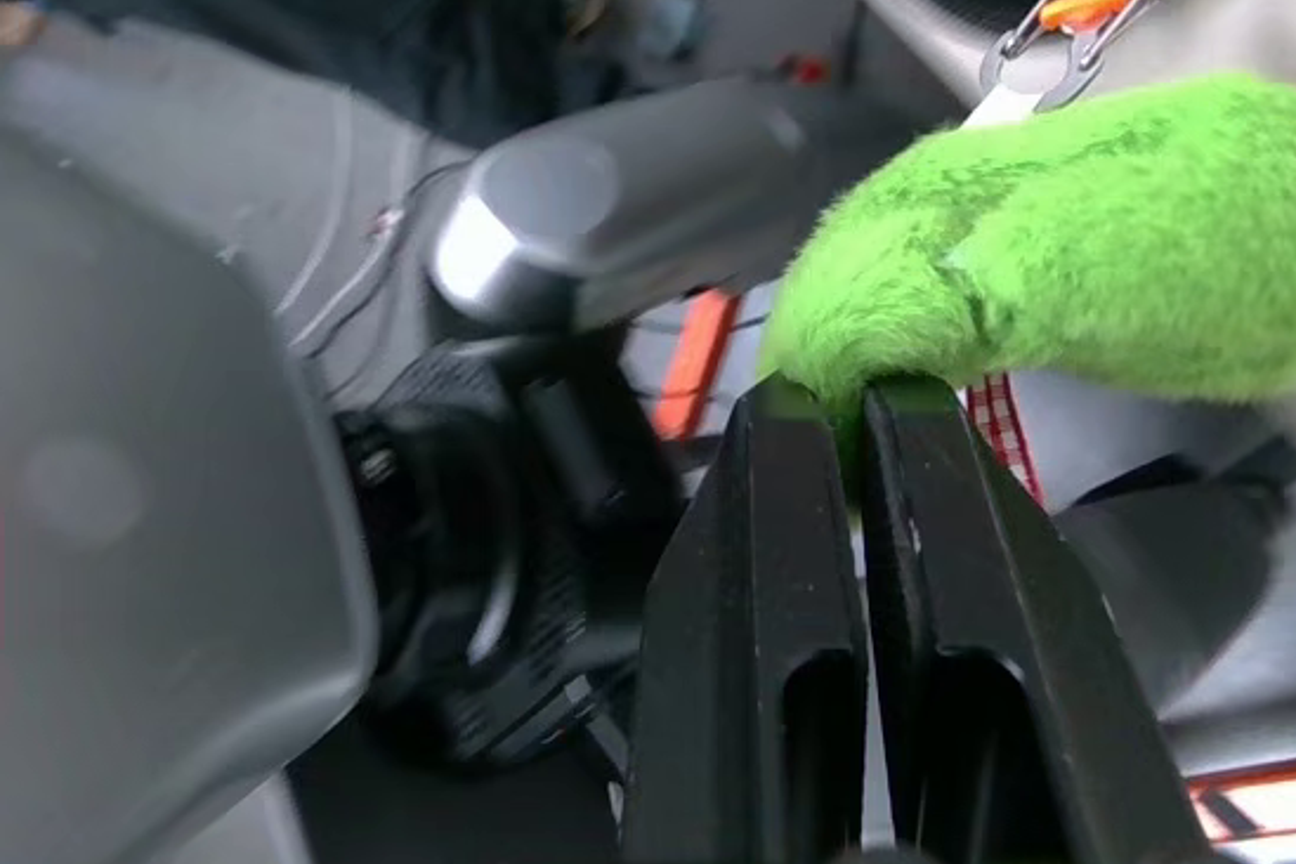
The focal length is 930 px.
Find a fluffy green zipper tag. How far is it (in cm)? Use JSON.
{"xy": [1110, 239], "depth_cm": 8.0}
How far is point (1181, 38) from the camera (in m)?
0.155
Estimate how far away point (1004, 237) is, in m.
0.082
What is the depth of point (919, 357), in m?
0.081
